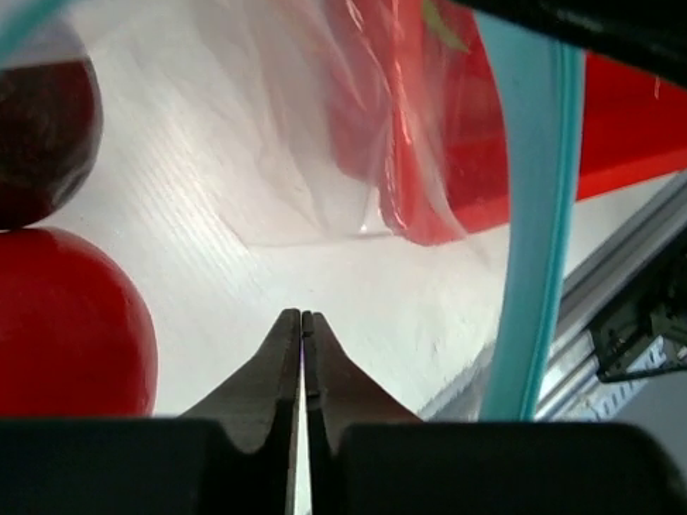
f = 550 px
- How far away does the spot at (x=563, y=10) sit from the point where this was shot? Round it.
- 7cm
- Taking 80cm as the threshold, is the spot at (x=597, y=312) beyond it from the camera? (yes/no)
- No
- What's the distance to the spot at (x=109, y=61) from the camera position? Round it.
- 21cm
- Okay, the spot at (x=375, y=367) versus the spot at (x=260, y=85): which one's closer to the camera?
- The spot at (x=260, y=85)
- is the spot at (x=491, y=219) closer than 40cm to the camera
(yes/no)
- Yes
- From where this photo was taken, how far away is the spot at (x=272, y=195)? Round it.
- 26cm
